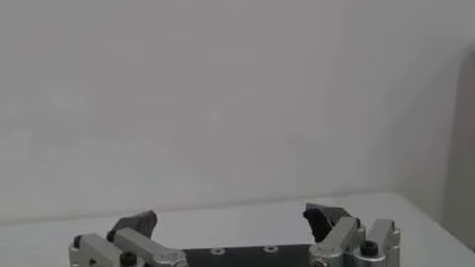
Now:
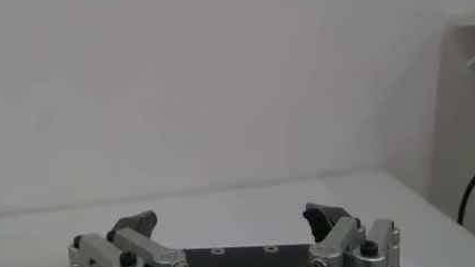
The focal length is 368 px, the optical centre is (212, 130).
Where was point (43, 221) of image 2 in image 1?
[49, 233]
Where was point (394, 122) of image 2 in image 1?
[409, 146]
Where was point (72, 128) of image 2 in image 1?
[82, 140]
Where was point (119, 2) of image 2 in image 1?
[134, 16]
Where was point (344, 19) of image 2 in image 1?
[361, 40]
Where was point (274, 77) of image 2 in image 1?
[287, 96]
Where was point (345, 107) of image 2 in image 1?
[359, 129]
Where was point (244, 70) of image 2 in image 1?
[257, 88]
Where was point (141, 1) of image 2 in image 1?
[157, 16]
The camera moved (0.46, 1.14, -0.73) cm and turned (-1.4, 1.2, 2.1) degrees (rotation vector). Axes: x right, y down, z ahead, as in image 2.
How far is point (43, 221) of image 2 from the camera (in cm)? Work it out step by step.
In image 1: (49, 233)
Lens distortion: small
Without the rotation = (49, 233) rotated by (1.4, -1.2, -2.1) degrees = (45, 230)
Disparity in y = 230 - 221 = 9 px, too small to triangulate
Depth by eye ≈ 55.4 cm
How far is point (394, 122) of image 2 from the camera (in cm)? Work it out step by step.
In image 1: (409, 146)
Lens distortion: small
Without the rotation = (409, 146) rotated by (1.4, -1.2, -2.1) degrees = (399, 130)
Disparity in y = 130 - 122 = 8 px, too small to triangulate
Depth by eye ≈ 55.6 cm
